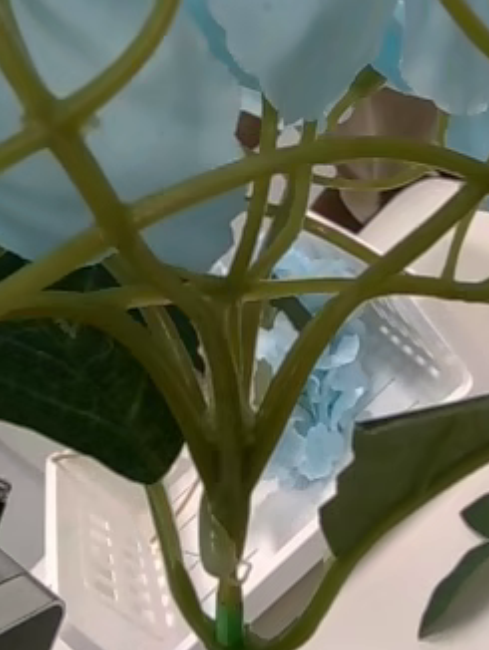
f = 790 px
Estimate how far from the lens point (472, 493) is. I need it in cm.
54.5 cm.
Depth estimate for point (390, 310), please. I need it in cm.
66.1 cm.
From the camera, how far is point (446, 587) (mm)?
503 mm.
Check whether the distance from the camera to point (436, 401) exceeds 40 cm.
Yes.
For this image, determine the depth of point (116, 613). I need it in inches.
24.7 in.
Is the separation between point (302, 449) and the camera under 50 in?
Yes.
